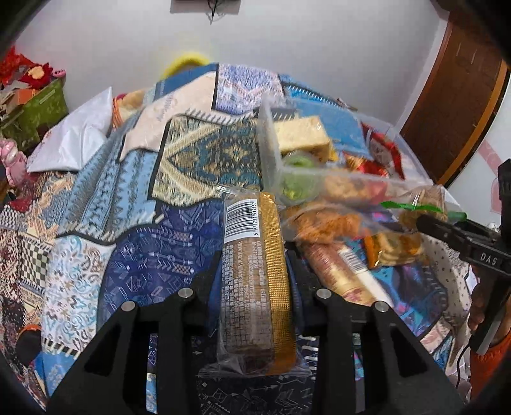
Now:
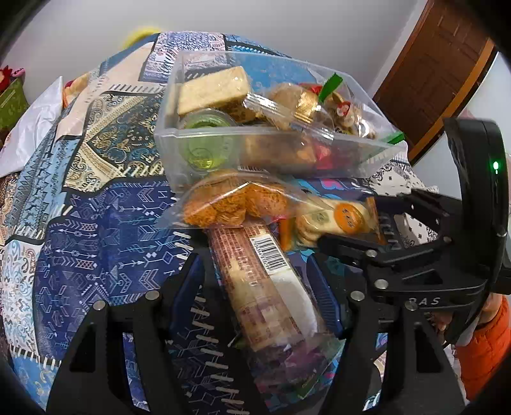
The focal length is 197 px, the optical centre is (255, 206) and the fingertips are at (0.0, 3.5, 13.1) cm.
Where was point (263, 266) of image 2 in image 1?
[351, 268]
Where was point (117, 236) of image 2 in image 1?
[220, 246]
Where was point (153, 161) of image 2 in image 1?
[244, 187]
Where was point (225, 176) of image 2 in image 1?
[319, 205]
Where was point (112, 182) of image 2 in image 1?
[208, 199]
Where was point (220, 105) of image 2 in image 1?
[307, 149]
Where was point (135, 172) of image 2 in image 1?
[230, 194]
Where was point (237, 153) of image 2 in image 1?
[320, 189]
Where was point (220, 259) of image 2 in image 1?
[320, 264]
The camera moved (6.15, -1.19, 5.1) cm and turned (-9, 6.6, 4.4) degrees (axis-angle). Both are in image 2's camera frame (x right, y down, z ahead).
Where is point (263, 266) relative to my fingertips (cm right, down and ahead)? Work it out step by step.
In image 1: (351, 268)
Lens distortion: too large to triangulate
Depth ~ 11.0 cm
Right of the camera ~ 0.4 cm
Down from the camera ~ 3.5 cm
From the fingertips = (right, down, depth) - fingertips = (0.4, 3.5, 11.0) - (0.0, 3.5, 13.1) = (0.4, 0.0, -2.1) cm
Would closing now pinch that exact spot? yes
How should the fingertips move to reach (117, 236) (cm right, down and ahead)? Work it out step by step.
In image 1: (220, 246)
Lens distortion: too large to triangulate
Depth ~ 13.2 cm
Right of the camera ~ -11.5 cm
Down from the camera ~ 2.5 cm
From the fingertips = (right, down, depth) - fingertips = (-11.5, 2.5, 13.2) - (0.0, 3.5, 13.1) = (-11.5, -1.0, 0.1) cm
Would closing now pinch that exact spot? no
